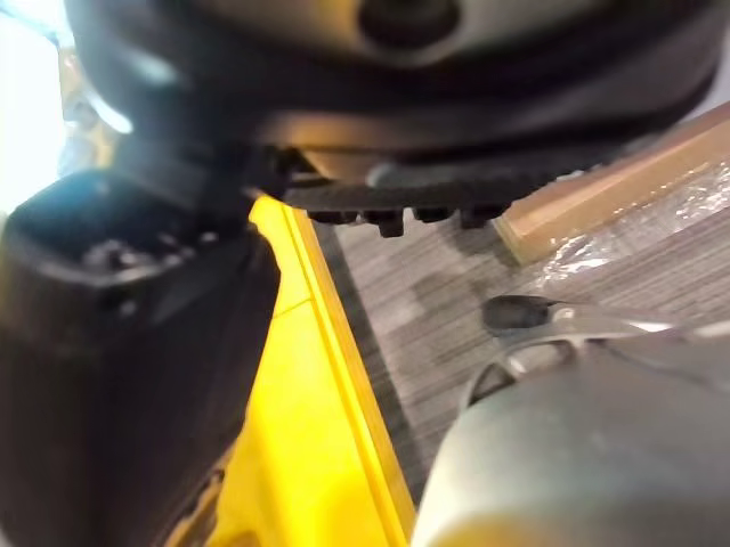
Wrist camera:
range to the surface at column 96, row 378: 5 centimetres
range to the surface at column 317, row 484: 47 centimetres
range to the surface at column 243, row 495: 51 centimetres
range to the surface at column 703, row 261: 53 centimetres
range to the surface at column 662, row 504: 10 centimetres
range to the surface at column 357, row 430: 45 centimetres
